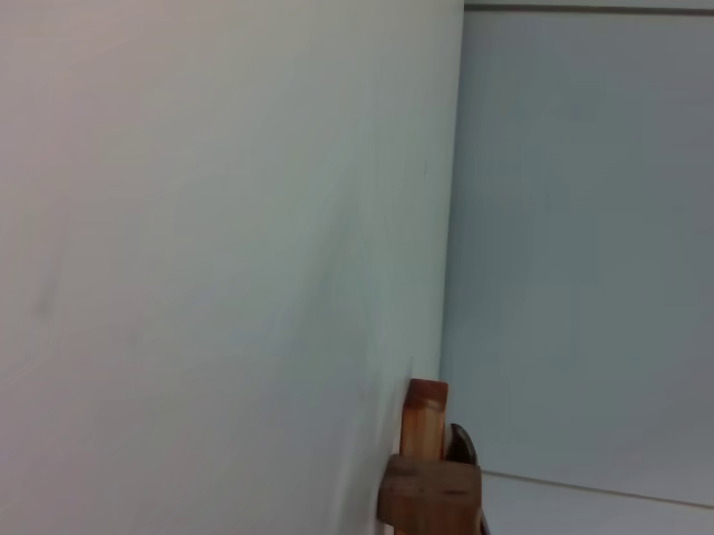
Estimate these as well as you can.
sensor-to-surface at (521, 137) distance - 0.452 m
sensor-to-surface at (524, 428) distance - 0.549 m
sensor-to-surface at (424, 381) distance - 0.273 m
